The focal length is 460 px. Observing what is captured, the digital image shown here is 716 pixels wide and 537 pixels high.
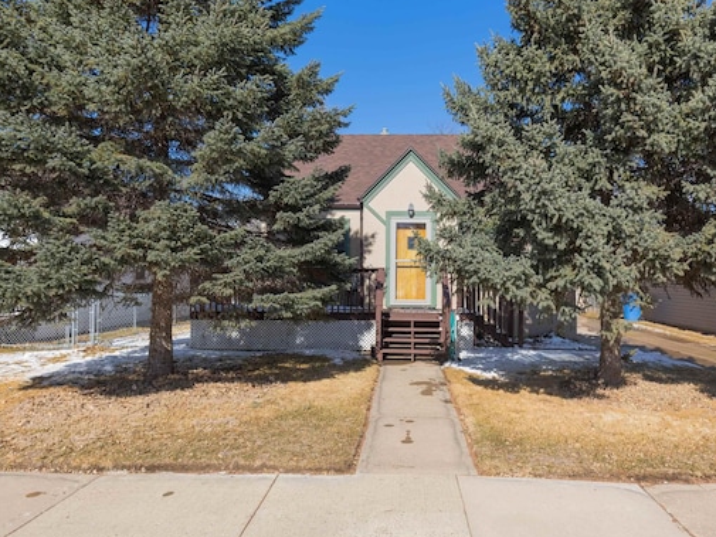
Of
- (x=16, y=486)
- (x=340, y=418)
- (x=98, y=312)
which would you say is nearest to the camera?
(x=16, y=486)

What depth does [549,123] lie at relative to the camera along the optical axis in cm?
559

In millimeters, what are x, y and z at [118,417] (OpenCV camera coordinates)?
(-2823, 1763, 5743)

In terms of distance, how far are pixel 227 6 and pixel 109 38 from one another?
144 centimetres

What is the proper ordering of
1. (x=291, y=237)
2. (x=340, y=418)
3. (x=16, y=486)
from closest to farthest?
(x=16, y=486) → (x=340, y=418) → (x=291, y=237)

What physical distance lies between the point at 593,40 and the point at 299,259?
4.68 m

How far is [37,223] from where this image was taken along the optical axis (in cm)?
561

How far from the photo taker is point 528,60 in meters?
5.96

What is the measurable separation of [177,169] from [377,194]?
5.37 metres

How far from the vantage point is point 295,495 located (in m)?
3.70

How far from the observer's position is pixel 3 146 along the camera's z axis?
553cm

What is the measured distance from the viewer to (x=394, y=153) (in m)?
13.9

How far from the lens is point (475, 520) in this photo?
322 cm

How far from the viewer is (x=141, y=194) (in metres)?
6.42

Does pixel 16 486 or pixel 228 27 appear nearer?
pixel 16 486

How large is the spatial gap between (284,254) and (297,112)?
2093 millimetres

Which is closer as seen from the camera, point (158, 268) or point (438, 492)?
point (438, 492)

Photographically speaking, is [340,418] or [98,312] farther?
[98,312]

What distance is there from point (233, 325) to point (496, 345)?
6504 millimetres

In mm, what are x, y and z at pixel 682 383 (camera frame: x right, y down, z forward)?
(5149, 1823, 6939)

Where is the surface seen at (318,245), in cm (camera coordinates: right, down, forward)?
(-58, -34, 693)

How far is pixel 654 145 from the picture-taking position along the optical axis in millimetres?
4968

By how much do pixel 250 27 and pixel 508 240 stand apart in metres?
4.54
